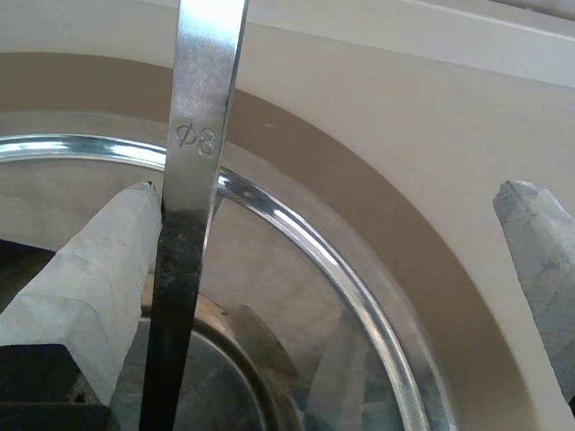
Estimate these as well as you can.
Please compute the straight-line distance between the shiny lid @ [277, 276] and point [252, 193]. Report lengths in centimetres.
3 centimetres
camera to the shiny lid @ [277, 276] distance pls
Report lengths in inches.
6 inches
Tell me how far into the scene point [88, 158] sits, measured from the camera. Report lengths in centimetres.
16 centimetres
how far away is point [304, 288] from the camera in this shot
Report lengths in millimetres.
163 millimetres
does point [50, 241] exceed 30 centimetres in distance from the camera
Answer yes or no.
No
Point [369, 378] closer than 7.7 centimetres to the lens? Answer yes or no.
No
